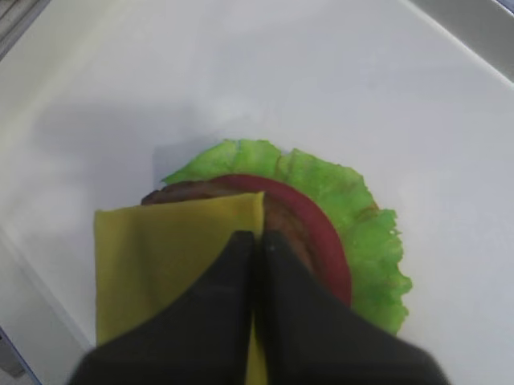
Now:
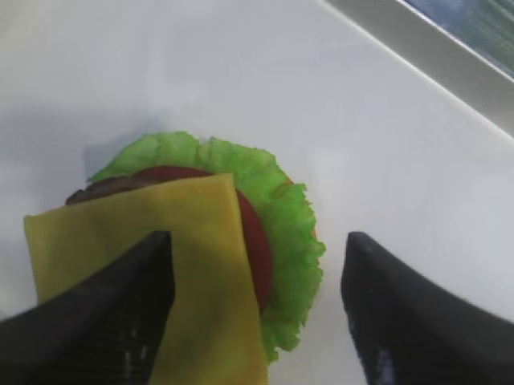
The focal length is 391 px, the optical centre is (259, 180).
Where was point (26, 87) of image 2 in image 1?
[107, 81]
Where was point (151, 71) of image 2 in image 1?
[233, 75]
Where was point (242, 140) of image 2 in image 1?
[322, 155]
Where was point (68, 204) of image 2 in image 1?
[143, 204]
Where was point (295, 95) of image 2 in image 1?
[385, 111]
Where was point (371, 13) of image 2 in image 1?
[483, 30]
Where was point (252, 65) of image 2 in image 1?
[341, 76]
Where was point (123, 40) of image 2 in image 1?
[208, 41]
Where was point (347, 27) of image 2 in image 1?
[452, 44]
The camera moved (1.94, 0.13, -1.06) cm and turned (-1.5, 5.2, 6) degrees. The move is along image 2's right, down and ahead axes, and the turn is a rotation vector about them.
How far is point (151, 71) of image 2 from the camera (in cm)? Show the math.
Match in image 1: (233, 75)
Lens distortion: small
Corrected for the turn = (233, 75) rotated by (1.5, -5.2, -6) degrees = (185, 68)
Parallax in x = 185 - 151 = 34 px
Pixels from centre = 185 - 259 = -74 px
Depth = (focal length * move right - pixels from centre * move ahead) / parallax = (391 * 1.94 - (-74) * (-1.06)) / 34 = (758.54 - 78.44) / 34 = 680.1 / 34 = 20.0 cm
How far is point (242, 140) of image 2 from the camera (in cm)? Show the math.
Match in image 1: (322, 155)
Lens distortion: small
Corrected for the turn = (322, 155) rotated by (1.5, -5.2, -6) degrees = (283, 140)
Parallax in x = 283 - 242 = 41 px
Pixels from centre = 283 - 259 = 24 px
Depth = (focal length * move right - pixels from centre * move ahead) / parallax = (391 * 1.94 - 24 * (-1.06)) / 41 = (758.54 - (-25.44)) / 41 = 783.98 / 41 = 19.1 cm
